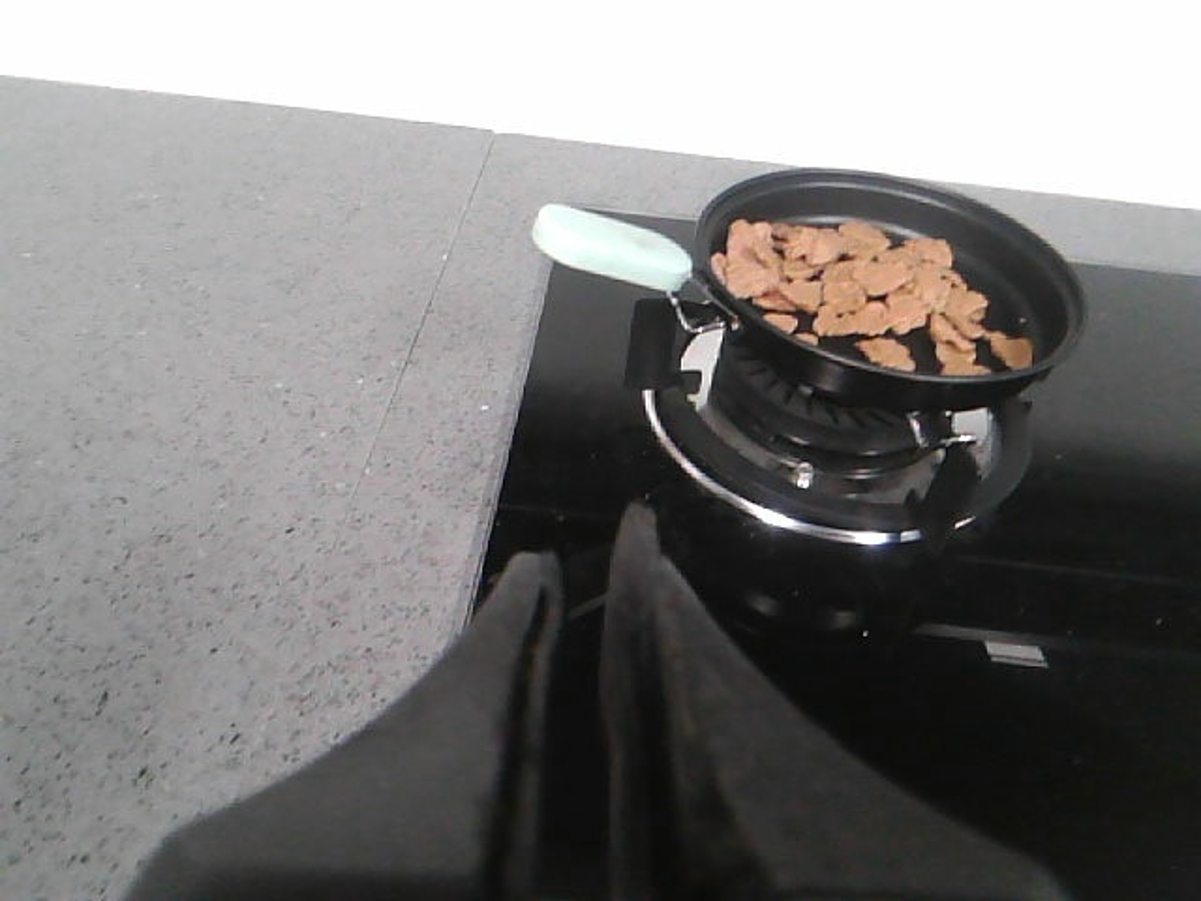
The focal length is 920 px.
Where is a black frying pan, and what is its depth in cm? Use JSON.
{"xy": [1036, 301], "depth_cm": 40.8}
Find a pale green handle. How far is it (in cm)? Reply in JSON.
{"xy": [590, 243], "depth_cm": 33.0}
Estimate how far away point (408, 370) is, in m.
0.457
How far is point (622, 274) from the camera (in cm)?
33.7
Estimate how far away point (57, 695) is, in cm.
31.3
